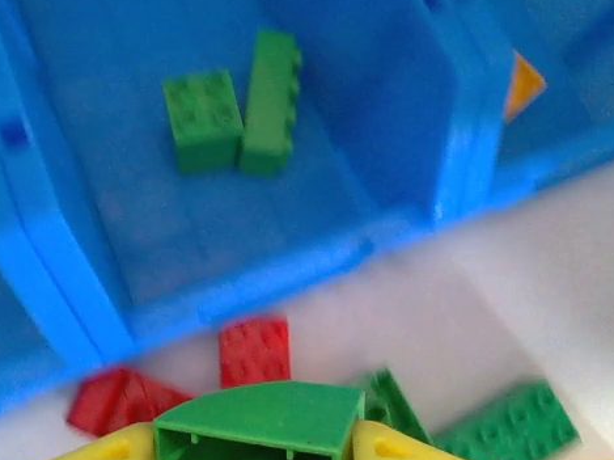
Question: the green brick @ (275,83), width
I need it in centimetres. Number only.
Answer: 2.4

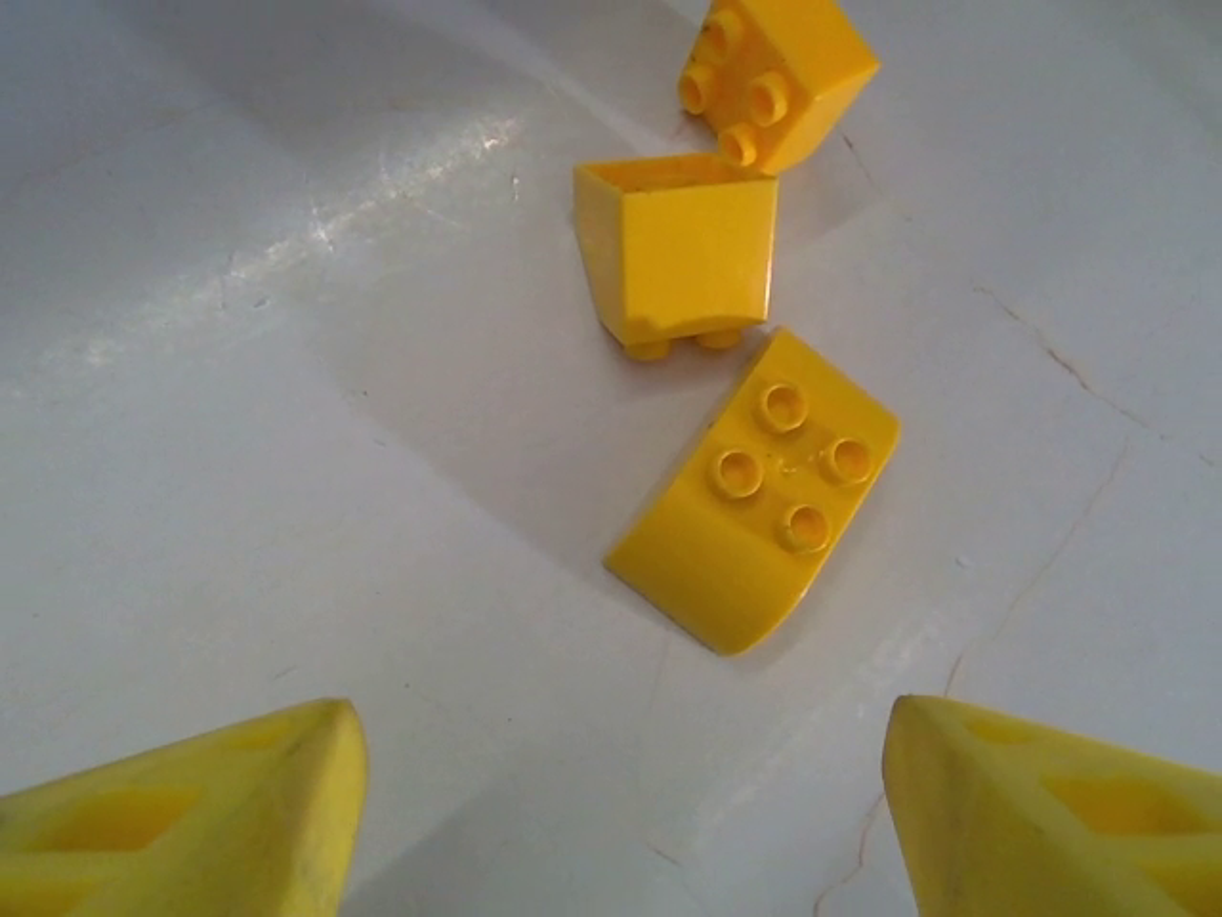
Question: the yellow lego @ (732,545), width
I need it in centimetres. Number only.
Answer: 3.0

